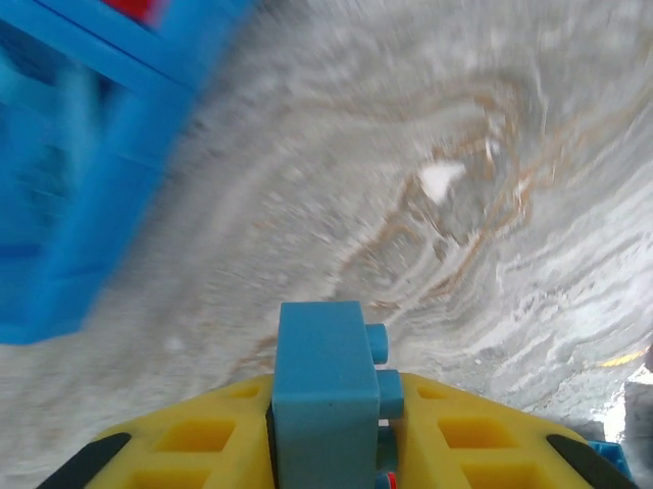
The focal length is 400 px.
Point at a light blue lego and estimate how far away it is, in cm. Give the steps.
Position in the image: (332, 397)
Endpoints: (272, 395), (402, 395)
Span in the image = 402 - 272 = 130 px
Actual span ~ 2.4 cm
Distance = focal length * actual span / span in the image = 400 * 2.4 / 130 = 7.4 cm
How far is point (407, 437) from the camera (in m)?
0.07
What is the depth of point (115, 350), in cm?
25.4
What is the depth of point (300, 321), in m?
0.09
